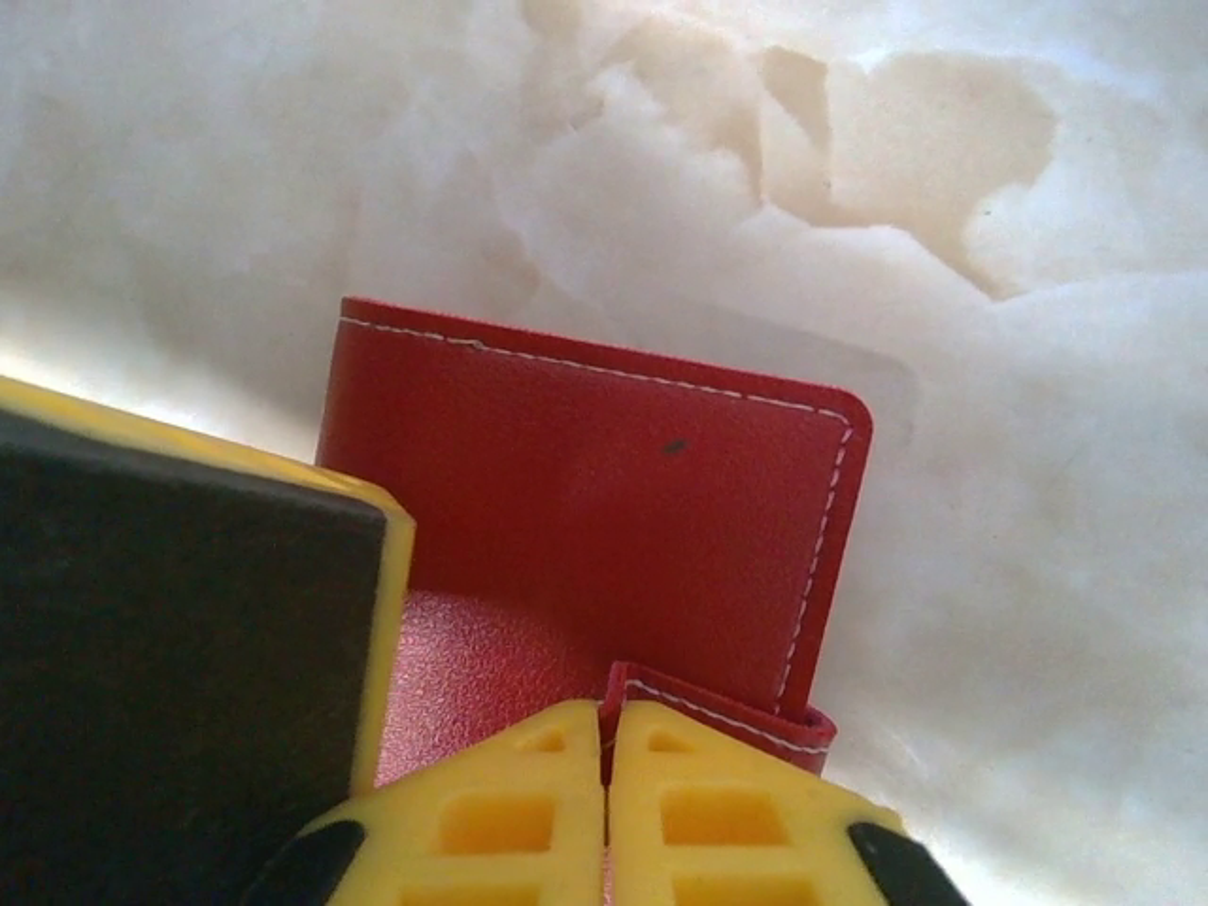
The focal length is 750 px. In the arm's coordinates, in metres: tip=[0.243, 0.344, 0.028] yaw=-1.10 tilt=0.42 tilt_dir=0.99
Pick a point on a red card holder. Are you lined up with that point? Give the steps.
Red card holder: pixel (623, 508)
Where the gripper would land: (622, 712)
Offset right in the picture ≈ 0.000 m
Offset up in the picture ≈ 0.028 m
Picture right, in the arm's axes = (cos(yaw), sin(yaw)) = (cos(-1.10), sin(-1.10)) = (0.454, -0.891)
Picture up, in the arm's axes = (-sin(yaw), cos(yaw)) = (0.891, 0.454)
Move = offset right × picture right + offset up × picture up = 0.000 × (0.454, -0.891) + 0.028 × (0.891, 0.454) = (0.025, 0.013) m
Target = tip + move = (0.243, 0.344) + (0.025, 0.013) = (0.268, 0.357) m
Length of the move = √(0.025² + 0.013²) = 0.028 m
Lined up (within 0.02 m)? 0.028 ≥ 0.02, so no
